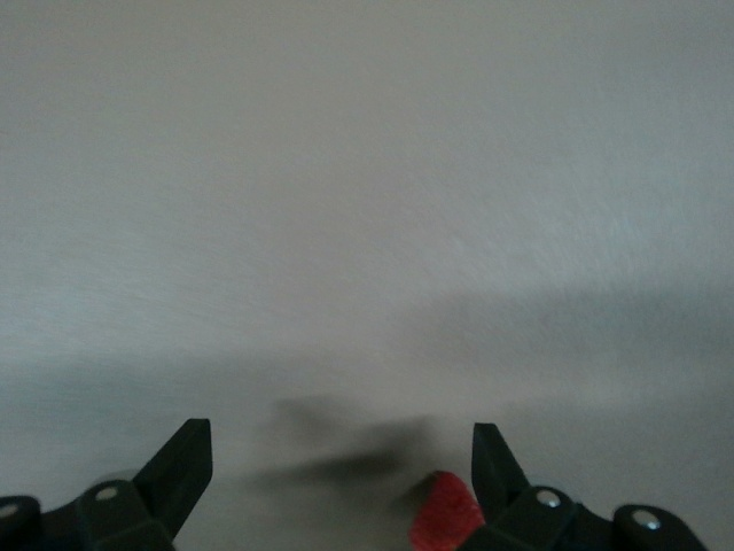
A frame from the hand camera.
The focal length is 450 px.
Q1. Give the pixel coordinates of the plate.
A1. not found

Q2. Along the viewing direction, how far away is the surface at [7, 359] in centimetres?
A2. 18.4 cm

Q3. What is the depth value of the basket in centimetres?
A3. can't see any basket

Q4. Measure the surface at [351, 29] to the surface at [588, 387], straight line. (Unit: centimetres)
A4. 18.6 cm

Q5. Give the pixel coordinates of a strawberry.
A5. [445, 517]

